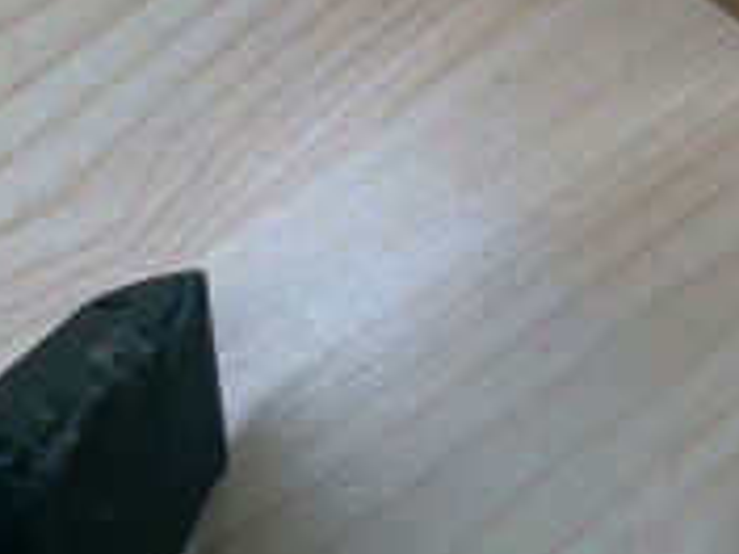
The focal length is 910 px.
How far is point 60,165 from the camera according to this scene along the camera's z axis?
12.5 cm

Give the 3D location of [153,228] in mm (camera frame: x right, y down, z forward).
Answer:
(-26, -6, 118)

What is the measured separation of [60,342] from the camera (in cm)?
7.8

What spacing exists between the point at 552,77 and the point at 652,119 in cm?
1.5

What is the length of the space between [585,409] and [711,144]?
1.64 inches

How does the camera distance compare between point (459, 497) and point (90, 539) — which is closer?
point (90, 539)

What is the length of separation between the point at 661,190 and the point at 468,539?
2.00 inches

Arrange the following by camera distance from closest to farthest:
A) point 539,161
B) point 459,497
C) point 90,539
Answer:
point 90,539
point 459,497
point 539,161

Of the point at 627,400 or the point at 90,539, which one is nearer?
the point at 90,539

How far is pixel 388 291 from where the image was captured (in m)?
0.110

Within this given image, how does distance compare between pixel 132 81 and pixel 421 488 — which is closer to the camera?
pixel 421 488

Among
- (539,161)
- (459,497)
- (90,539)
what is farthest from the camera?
(539,161)

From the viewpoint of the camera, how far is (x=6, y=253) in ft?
0.390

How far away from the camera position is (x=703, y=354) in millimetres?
101

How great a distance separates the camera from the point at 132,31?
0.135 metres

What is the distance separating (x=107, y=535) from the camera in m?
0.069

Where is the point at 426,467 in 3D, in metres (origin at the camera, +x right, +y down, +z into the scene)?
(0.006, 0.021, 0.098)

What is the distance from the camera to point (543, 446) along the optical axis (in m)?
0.098

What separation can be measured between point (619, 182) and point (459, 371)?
0.033 meters

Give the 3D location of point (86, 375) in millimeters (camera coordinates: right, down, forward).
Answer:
(-21, 8, 72)

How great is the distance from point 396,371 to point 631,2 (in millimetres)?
66

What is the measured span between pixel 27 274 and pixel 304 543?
4.9cm

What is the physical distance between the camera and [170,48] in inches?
5.23
